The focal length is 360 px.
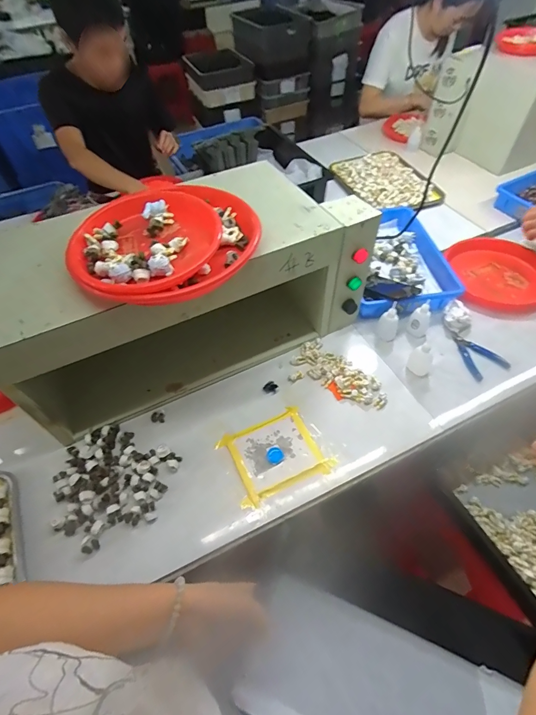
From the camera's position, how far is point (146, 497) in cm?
62.8

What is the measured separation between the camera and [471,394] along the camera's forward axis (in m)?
0.755

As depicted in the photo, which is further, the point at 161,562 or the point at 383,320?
the point at 383,320

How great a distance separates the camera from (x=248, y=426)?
2.346ft

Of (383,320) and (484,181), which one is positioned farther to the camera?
(484,181)

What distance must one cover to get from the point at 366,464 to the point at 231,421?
0.870 feet

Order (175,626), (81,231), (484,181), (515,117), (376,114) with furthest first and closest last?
1. (376,114)
2. (484,181)
3. (515,117)
4. (81,231)
5. (175,626)

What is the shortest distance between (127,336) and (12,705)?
0.434 metres

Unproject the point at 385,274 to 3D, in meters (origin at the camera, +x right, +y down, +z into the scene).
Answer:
(0.309, -0.217, 0.955)

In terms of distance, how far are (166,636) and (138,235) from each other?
53.6 centimetres

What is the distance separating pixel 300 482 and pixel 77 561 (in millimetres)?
385

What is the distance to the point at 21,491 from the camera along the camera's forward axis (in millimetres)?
649

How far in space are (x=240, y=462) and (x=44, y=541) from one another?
0.347m

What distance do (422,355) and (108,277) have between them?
0.597m

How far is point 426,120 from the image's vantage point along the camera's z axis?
52.76 inches

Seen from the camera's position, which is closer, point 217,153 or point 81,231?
point 81,231

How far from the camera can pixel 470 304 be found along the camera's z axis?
89.1cm

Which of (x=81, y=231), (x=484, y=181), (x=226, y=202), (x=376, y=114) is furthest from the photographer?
(x=376, y=114)

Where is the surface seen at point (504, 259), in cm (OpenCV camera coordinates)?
(63.1, -25.9, 97.2)

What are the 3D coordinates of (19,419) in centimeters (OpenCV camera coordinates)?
(-51.6, 13.0, 74.6)

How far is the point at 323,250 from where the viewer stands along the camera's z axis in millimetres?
638

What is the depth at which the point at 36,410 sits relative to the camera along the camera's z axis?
604 millimetres

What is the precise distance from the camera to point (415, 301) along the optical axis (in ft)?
2.826
